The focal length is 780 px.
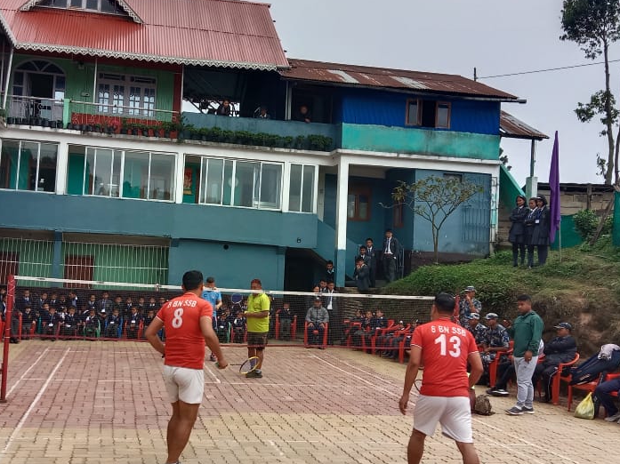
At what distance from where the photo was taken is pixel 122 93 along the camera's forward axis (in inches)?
1143

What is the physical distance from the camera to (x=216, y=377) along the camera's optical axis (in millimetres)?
15014

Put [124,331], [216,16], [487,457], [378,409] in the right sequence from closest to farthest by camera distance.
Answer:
[487,457], [378,409], [124,331], [216,16]

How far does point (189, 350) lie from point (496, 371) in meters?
10.0

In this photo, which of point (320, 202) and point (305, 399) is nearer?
point (305, 399)

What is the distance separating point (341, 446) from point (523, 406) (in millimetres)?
5006

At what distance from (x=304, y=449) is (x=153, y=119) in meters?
21.0

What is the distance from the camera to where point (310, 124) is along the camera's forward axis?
29.4m

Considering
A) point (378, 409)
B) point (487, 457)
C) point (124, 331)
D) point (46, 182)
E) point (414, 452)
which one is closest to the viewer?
point (414, 452)

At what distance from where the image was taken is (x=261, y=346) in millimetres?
15507

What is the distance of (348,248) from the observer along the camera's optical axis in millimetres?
29990

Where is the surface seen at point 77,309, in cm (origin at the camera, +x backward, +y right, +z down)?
(-2112, -640, 215)

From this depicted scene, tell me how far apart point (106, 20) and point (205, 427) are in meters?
23.3

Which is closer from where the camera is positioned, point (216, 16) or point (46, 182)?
point (46, 182)

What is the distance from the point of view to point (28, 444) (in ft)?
27.5

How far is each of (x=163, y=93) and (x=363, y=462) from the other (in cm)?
2285

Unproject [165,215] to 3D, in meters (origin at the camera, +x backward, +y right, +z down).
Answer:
(-27.16, -5.07, -0.58)

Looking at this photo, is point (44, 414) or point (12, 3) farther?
point (12, 3)

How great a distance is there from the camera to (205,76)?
102 ft

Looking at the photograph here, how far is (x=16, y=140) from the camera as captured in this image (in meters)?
26.5

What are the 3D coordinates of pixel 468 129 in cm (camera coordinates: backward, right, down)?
(-3061, 607, -396)

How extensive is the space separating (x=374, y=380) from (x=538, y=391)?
10.4 feet

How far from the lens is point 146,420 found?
10358 millimetres
